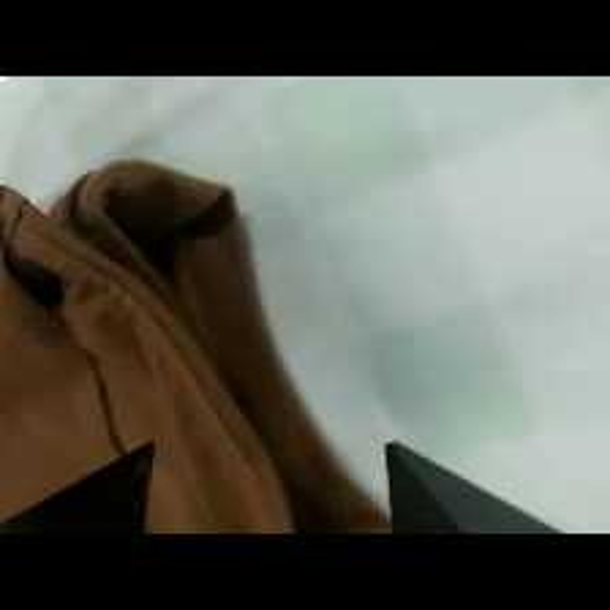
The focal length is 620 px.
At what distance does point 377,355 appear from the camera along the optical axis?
0.202 metres

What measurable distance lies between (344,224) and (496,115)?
0.174 feet

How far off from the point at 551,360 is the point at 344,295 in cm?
6.4

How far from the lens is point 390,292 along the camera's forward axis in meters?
0.196

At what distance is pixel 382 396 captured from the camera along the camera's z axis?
203 millimetres

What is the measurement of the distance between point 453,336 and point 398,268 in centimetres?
2.7

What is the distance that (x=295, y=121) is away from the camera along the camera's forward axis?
0.198m

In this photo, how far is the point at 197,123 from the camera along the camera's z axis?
0.703 feet

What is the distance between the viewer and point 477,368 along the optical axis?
18.7cm

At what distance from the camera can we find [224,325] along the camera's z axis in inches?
8.59

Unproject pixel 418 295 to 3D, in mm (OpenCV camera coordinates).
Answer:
(47, -13, 192)

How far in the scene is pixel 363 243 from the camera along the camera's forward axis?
19.8cm

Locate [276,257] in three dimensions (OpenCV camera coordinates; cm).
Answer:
(0.4, -2.8, 21.1)

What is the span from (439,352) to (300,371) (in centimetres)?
4.9

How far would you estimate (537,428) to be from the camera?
18.1cm

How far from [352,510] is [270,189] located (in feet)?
0.369

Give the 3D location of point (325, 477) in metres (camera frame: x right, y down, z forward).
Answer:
(0.021, 0.048, 0.216)

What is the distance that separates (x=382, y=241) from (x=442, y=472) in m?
0.072
